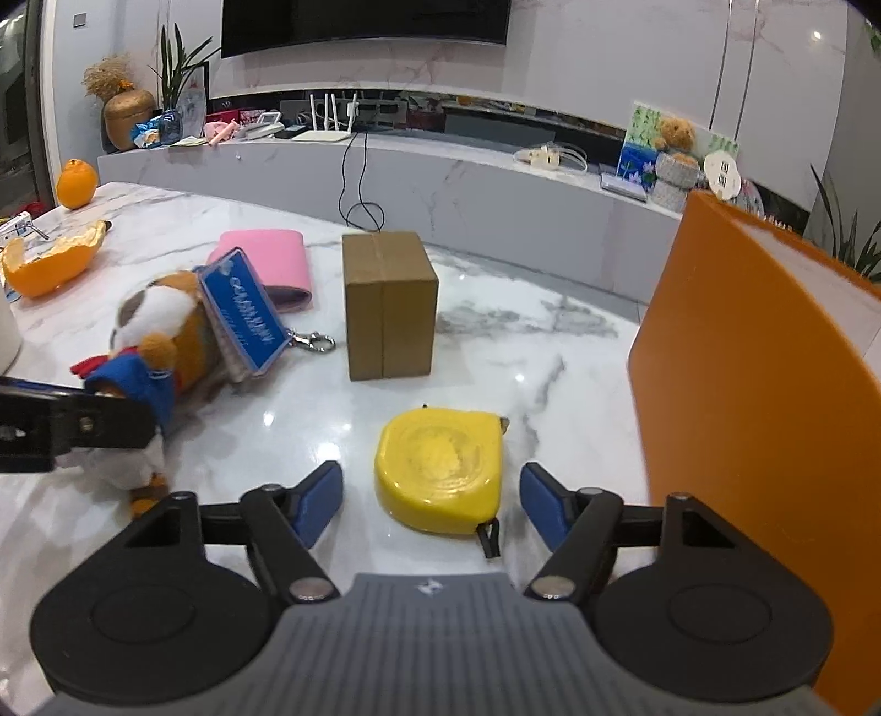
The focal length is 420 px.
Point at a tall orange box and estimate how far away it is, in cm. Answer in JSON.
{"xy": [744, 386], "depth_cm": 11.3}
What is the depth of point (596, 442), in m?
0.19
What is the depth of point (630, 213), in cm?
102.1
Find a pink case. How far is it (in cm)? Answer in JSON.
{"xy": [270, 259], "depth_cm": 26.5}
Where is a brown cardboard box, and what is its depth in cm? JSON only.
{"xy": [389, 303], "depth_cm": 18.5}
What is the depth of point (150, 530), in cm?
6.6
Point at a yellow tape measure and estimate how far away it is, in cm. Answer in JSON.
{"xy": [441, 468], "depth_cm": 15.1}
